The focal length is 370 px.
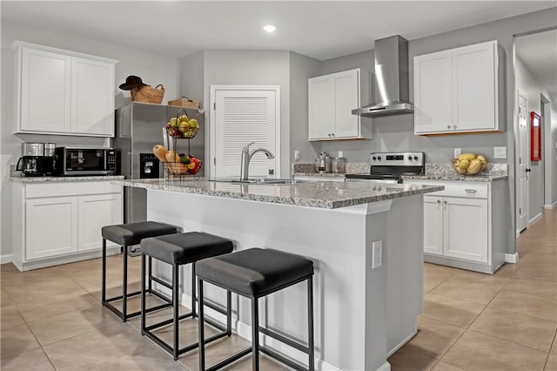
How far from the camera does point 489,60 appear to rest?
380cm

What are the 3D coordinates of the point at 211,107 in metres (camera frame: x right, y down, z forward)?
(-0.91, -1.05, 5.00)

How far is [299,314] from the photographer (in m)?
1.93

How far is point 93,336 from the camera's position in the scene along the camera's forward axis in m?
2.30

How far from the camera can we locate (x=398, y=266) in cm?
204

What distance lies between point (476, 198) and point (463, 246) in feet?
1.64

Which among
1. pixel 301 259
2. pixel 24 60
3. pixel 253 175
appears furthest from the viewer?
pixel 253 175

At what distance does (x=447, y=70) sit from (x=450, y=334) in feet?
9.59

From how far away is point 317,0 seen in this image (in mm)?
3541

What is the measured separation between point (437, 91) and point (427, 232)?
5.17ft

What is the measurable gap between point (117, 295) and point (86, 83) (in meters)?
2.55

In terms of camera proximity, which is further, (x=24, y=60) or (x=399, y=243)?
(x=24, y=60)

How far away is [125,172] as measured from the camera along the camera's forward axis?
4410 mm

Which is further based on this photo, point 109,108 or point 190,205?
point 109,108

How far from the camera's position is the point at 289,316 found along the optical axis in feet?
6.51

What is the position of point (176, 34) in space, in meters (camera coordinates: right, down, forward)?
(-1.23, -1.81, 4.44)

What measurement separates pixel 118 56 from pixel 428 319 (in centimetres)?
465

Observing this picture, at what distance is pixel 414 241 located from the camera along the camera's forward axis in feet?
7.18

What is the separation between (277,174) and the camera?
16.8 ft

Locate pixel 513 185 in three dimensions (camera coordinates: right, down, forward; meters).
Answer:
(2.52, 0.00, 3.97)

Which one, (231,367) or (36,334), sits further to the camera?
(36,334)

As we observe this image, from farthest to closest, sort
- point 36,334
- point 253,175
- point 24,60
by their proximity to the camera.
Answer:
point 253,175 → point 24,60 → point 36,334

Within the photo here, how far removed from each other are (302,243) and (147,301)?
5.30 ft
